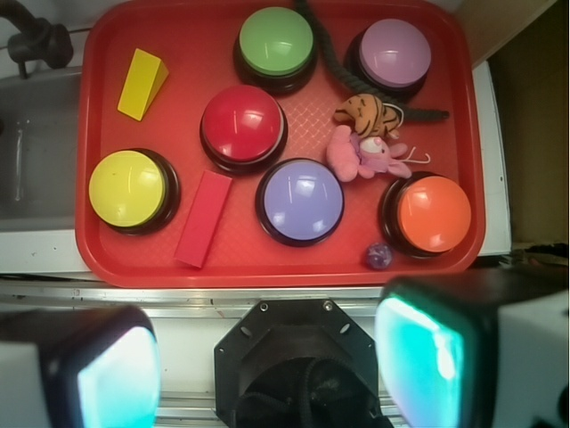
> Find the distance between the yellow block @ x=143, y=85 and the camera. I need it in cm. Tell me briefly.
Depth: 28.9 centimeters.
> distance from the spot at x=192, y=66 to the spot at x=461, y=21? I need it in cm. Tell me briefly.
Looks like 29.8 centimeters.
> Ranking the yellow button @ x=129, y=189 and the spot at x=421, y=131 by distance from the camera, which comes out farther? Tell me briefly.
Farther: the spot at x=421, y=131
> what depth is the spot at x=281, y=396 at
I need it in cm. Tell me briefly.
20.0 centimeters, roughly.
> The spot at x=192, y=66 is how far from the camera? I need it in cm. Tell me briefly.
Approximately 30.2 centimeters.
